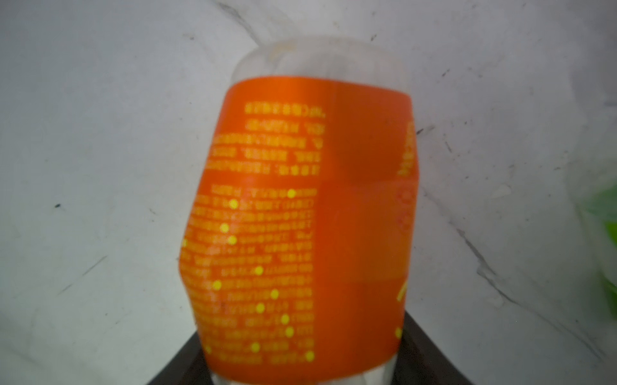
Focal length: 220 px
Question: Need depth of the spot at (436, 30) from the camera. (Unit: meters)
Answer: 0.104 meters

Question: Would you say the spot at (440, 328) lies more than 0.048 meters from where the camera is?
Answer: yep

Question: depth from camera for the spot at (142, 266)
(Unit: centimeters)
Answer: 10.4 centimeters

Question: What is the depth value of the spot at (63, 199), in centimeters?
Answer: 10.0 centimeters

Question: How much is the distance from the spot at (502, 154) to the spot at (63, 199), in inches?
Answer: 8.4 inches

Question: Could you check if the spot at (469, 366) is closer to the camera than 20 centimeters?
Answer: yep

